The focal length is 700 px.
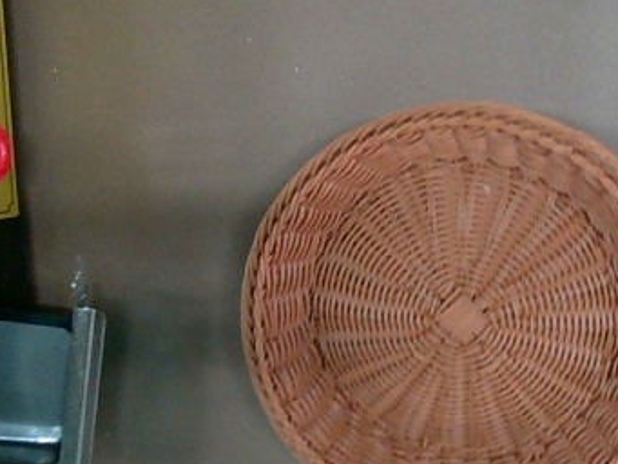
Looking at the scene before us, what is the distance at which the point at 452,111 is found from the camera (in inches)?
16.49

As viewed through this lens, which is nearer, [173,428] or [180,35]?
[180,35]

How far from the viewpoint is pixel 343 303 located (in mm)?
504

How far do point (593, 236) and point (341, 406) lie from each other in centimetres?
21.7

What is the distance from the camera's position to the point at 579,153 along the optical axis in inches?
15.77

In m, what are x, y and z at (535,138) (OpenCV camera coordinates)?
(0.134, -0.055, 0.406)

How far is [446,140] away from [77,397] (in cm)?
30.1

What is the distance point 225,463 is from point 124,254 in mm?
185

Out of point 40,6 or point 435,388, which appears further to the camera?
point 40,6

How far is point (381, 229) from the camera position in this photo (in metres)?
0.49

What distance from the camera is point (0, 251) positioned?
21.36 inches

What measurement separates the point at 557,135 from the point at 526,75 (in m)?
0.07

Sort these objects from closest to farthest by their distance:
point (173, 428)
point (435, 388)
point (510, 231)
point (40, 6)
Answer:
point (510, 231)
point (435, 388)
point (40, 6)
point (173, 428)

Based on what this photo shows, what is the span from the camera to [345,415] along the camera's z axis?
51.0cm

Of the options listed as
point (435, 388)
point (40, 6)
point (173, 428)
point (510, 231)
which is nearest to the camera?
point (510, 231)

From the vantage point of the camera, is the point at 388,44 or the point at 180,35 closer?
the point at 388,44

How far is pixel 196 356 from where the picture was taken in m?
0.56

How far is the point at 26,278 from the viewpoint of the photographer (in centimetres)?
57.7

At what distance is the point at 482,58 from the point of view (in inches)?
18.19

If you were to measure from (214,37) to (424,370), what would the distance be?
0.28m

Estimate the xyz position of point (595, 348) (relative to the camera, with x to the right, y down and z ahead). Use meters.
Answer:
(0.195, 0.079, 0.455)

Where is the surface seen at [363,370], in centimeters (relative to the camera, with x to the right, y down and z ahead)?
(4.0, 10.2, 50.8)

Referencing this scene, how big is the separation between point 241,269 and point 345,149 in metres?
0.14
